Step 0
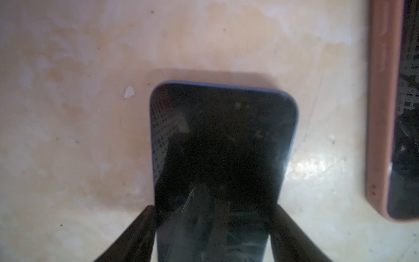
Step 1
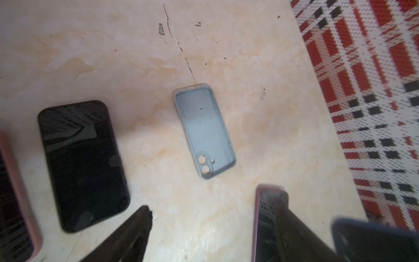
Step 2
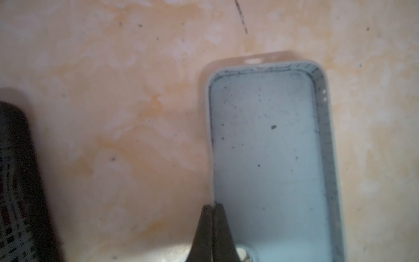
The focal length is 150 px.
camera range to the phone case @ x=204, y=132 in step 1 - 10.4 inches.
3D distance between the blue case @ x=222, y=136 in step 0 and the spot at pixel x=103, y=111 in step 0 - 2.7 inches.
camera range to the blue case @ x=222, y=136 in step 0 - 2.9 inches.
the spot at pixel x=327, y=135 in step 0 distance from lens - 3.1 inches.
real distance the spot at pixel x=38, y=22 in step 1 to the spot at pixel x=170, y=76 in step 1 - 7.3 inches.
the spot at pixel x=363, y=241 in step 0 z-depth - 3.8 inches.
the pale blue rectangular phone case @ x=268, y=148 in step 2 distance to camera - 3.8 inches.
